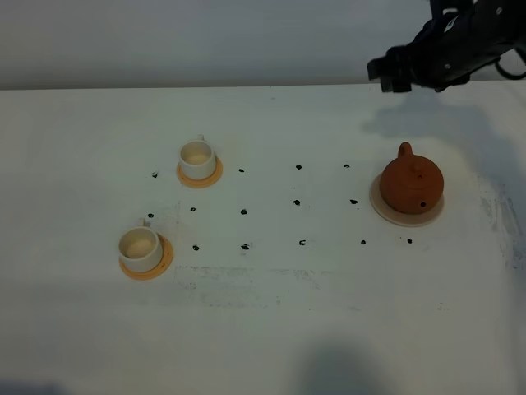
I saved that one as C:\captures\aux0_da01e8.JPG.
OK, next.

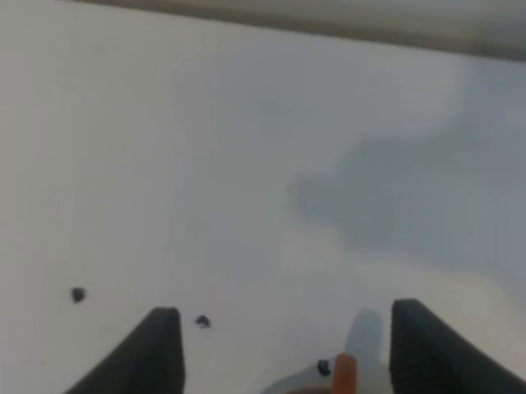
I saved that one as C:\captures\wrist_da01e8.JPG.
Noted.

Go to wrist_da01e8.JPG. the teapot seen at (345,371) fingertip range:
0.152 metres
